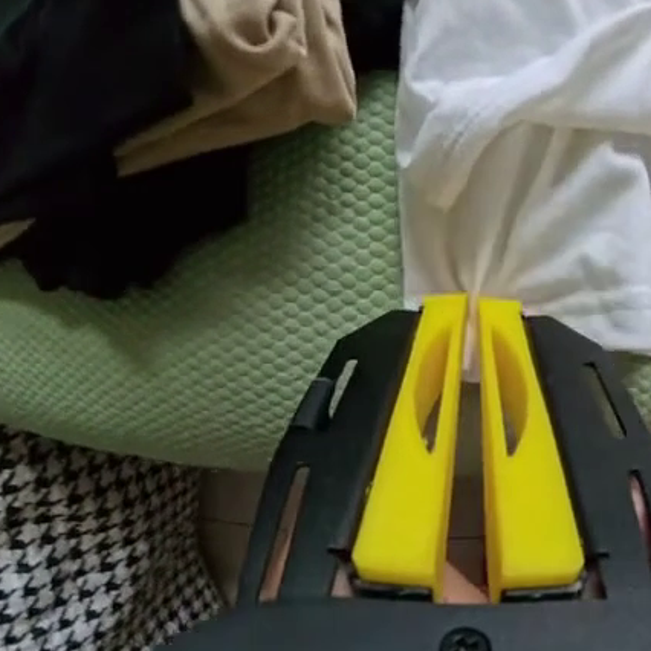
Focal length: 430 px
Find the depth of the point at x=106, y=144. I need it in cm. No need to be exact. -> 16 centimeters
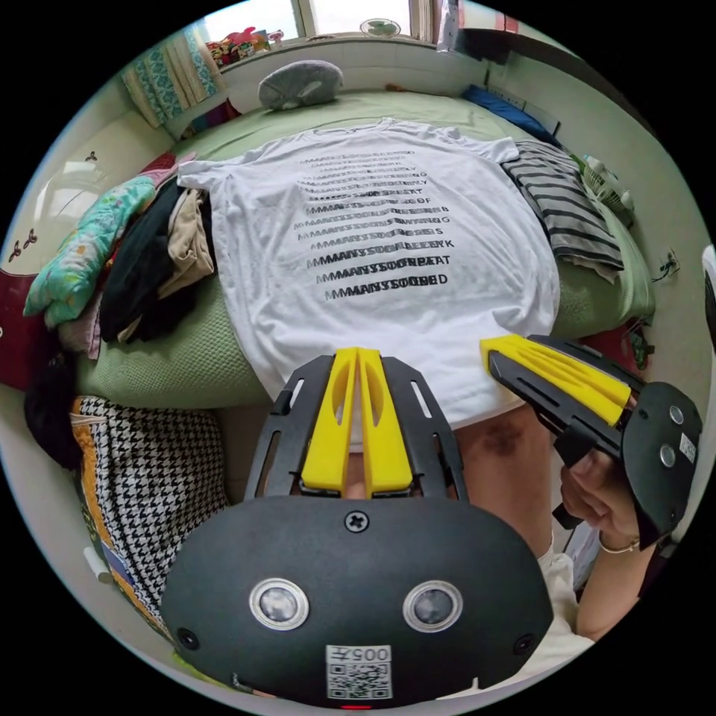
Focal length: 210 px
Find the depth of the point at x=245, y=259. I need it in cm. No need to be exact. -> 29 centimeters
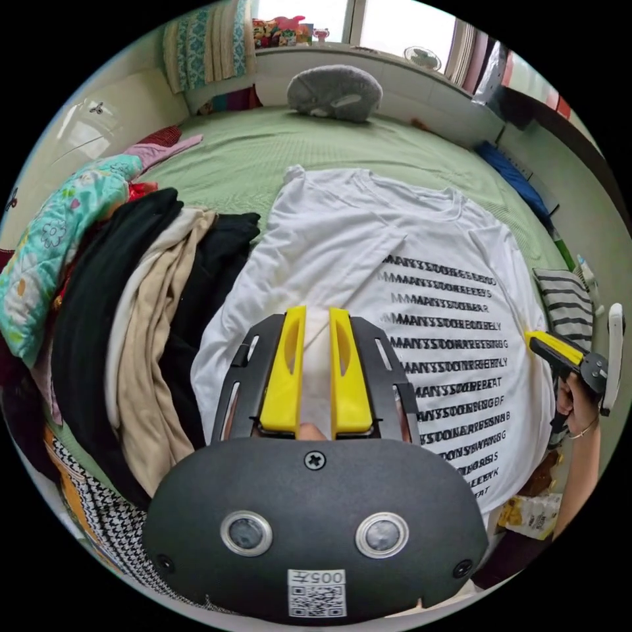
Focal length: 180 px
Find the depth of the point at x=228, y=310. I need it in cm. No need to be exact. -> 15 centimeters
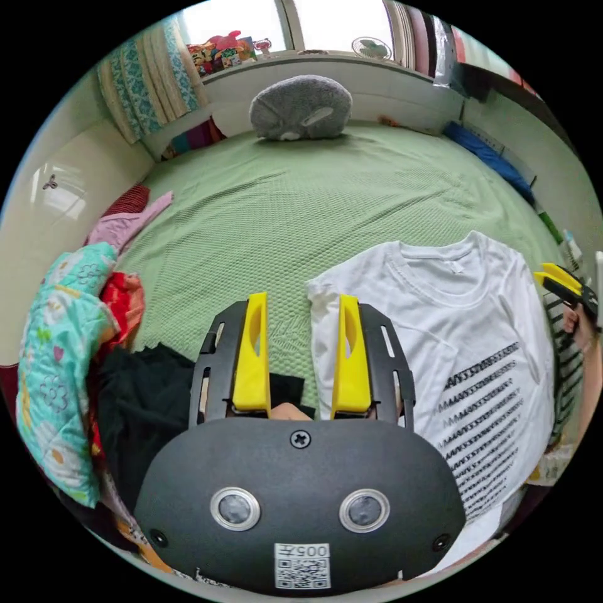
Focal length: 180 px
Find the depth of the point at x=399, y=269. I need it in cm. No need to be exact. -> 24 centimeters
